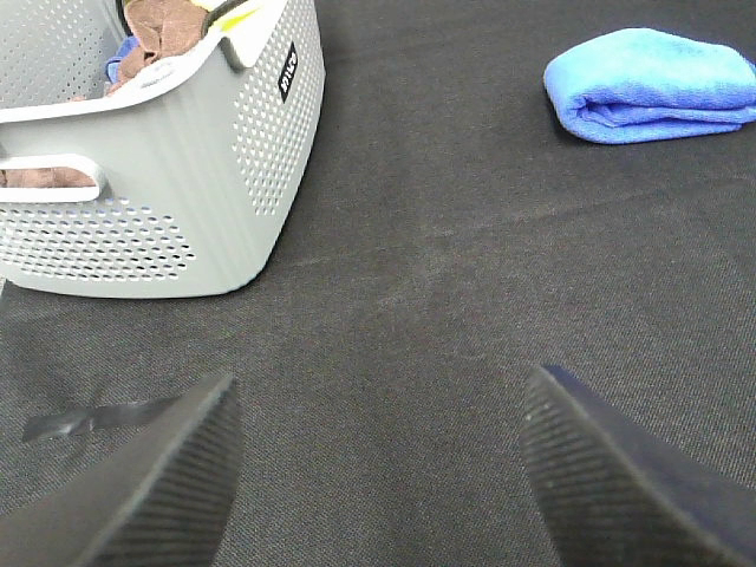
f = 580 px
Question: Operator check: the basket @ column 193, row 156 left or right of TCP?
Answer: left

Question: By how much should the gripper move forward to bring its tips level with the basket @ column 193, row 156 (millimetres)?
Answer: about 241 millimetres

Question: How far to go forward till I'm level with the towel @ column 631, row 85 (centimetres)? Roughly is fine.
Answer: about 39 centimetres

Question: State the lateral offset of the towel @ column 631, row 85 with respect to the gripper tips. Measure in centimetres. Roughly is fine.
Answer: 21 centimetres right

